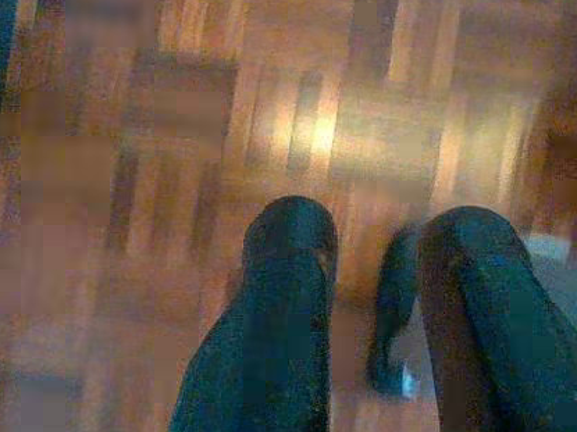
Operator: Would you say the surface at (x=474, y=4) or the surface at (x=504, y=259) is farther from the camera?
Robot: The surface at (x=474, y=4).
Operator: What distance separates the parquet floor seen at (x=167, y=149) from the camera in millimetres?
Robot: 640 millimeters.
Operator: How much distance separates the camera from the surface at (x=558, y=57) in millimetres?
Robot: 631 millimeters.
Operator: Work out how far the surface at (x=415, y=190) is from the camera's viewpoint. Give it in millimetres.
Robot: 634 millimeters.
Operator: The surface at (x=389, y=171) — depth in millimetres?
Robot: 635 millimeters.
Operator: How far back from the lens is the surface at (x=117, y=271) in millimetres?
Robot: 642 millimeters.
